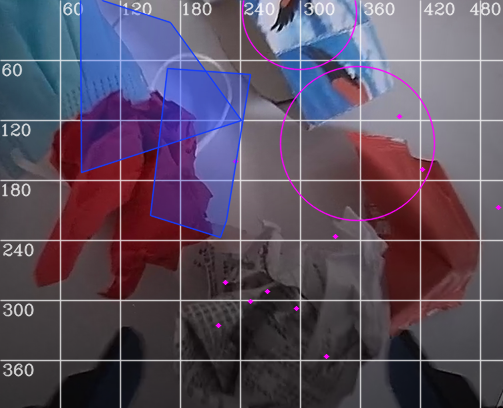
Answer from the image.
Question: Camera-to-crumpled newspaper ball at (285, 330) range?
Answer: 9.8 cm

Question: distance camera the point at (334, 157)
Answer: 16.3 cm

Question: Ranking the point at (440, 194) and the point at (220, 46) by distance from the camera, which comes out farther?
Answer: the point at (220, 46)

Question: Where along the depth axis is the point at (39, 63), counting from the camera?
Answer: 12.6 cm

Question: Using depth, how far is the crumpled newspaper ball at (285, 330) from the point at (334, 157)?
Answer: 8.7 cm

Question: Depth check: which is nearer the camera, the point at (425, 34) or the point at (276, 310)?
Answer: the point at (276, 310)

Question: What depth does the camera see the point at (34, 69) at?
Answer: 12.5 cm

